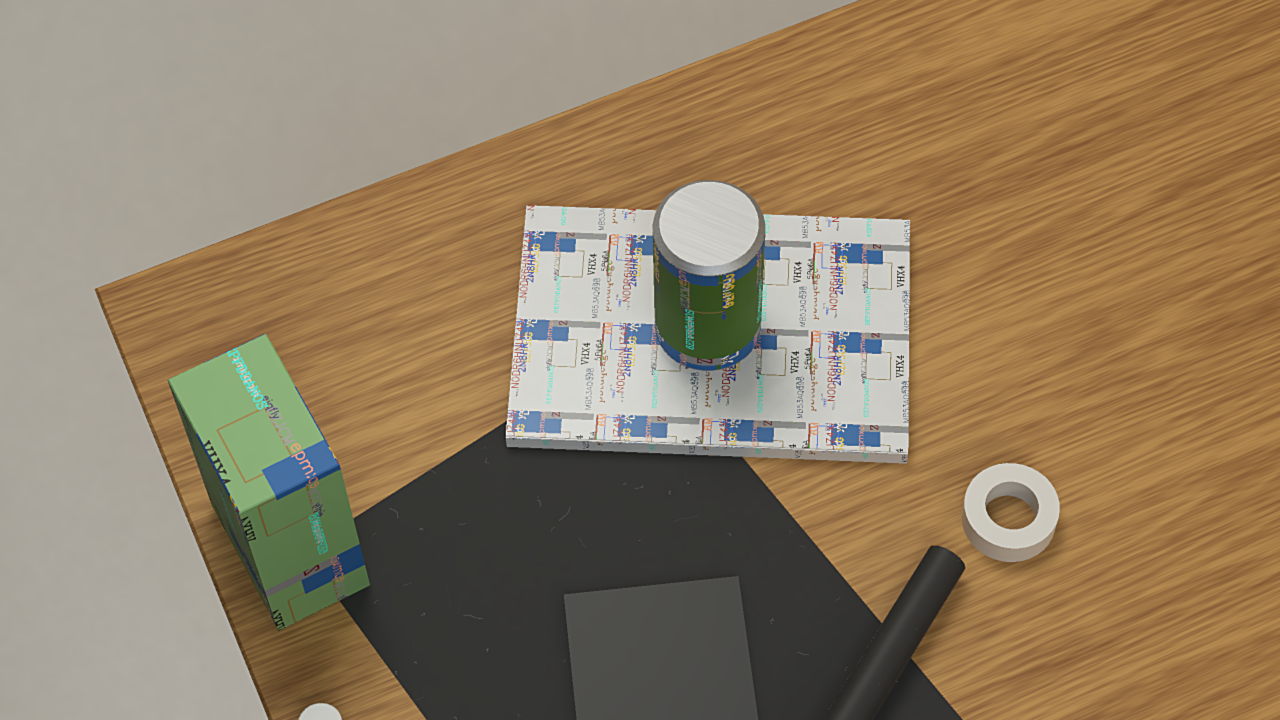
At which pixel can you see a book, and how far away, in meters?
(752, 407), 1.632 meters

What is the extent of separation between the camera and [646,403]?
1.634m

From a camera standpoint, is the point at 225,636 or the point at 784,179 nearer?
the point at 784,179

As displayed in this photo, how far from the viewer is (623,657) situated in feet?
5.116

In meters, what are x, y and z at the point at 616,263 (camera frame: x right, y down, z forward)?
(-0.015, -0.061, 1.684)

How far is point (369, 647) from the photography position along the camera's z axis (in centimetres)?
157.2

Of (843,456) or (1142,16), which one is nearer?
(843,456)

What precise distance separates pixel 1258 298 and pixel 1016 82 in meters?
0.219

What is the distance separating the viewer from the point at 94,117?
266.8cm

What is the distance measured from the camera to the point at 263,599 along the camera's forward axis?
1.572 metres

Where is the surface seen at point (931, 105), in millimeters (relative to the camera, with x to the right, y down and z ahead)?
(192, -168, 1755)

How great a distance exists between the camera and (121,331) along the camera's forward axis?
1.681 m

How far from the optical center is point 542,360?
1.650m

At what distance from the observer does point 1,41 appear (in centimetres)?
271.6

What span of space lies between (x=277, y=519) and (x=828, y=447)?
1.149 feet

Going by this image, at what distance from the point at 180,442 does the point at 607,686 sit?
312 mm

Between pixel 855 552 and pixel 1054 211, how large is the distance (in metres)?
0.277

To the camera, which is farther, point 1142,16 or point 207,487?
point 1142,16
